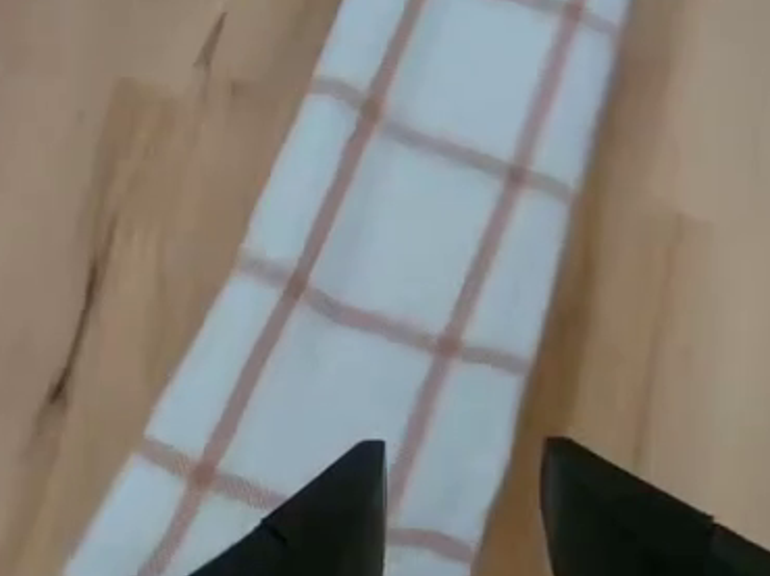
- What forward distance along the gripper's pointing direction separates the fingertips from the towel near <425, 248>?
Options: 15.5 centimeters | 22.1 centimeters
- 15.5 centimeters
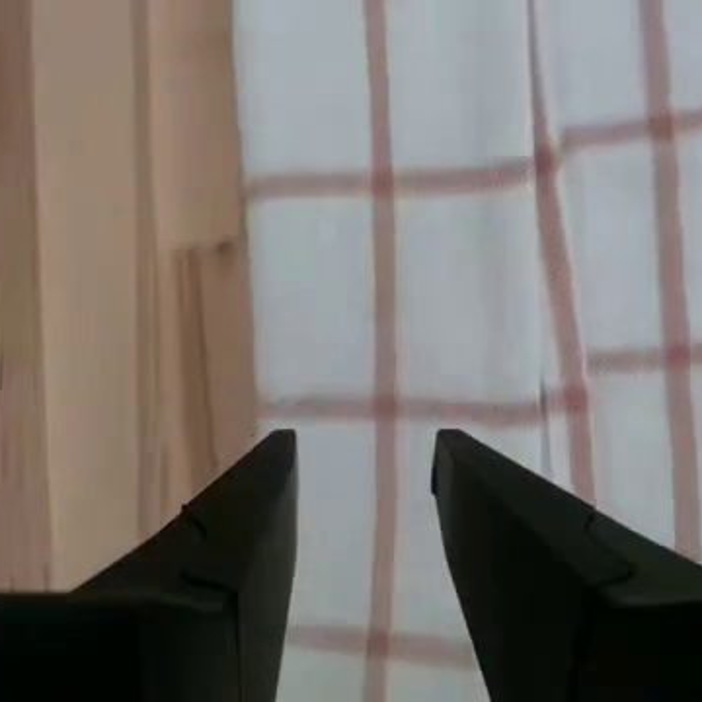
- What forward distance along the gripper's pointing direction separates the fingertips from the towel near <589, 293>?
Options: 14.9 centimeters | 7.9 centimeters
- 7.9 centimeters
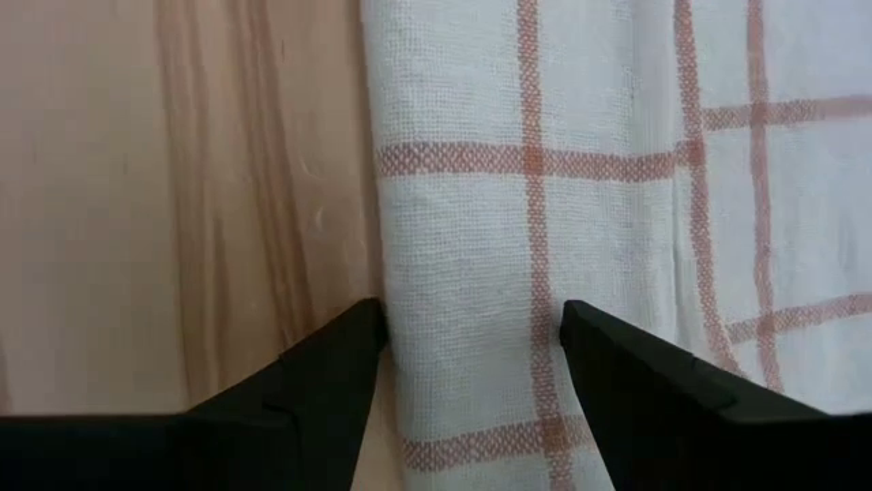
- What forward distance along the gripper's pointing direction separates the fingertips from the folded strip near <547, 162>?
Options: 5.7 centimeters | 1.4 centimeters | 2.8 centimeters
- 1.4 centimeters
